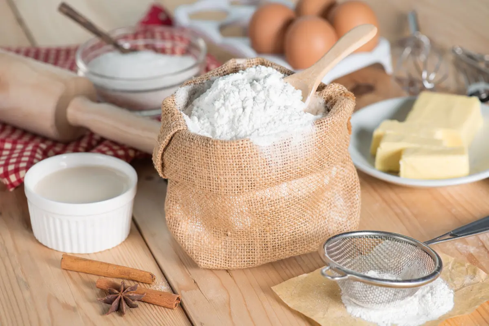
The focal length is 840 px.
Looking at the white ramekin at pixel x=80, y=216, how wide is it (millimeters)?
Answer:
~74 millimeters.
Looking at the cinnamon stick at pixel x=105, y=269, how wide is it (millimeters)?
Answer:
~9 millimeters.
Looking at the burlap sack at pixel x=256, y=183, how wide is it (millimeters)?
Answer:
~128 millimeters.
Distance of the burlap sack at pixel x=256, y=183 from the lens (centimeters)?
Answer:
~54.0 centimeters.
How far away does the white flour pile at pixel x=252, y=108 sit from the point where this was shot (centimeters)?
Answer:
~54.5 centimeters.
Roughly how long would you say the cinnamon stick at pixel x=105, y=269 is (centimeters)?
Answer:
~6.6 centimeters.
